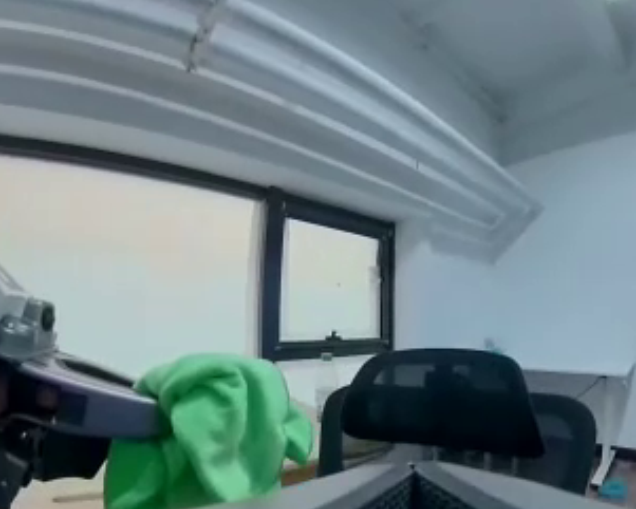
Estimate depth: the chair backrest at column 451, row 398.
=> The range from the camera to the chair backrest at column 451, row 398 is 45.7cm.
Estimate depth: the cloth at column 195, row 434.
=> The range from the camera to the cloth at column 195, row 434 is 19.5cm.
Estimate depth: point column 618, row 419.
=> The range from the camera to point column 618, row 419 is 130.6cm.
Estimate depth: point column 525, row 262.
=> The range from the camera to point column 525, row 262 is 223.0cm.
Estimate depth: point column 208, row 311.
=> The range from the camera to point column 208, row 311 is 163.0cm.
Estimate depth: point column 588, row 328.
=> The range from the camera to point column 588, row 328 is 166.2cm.
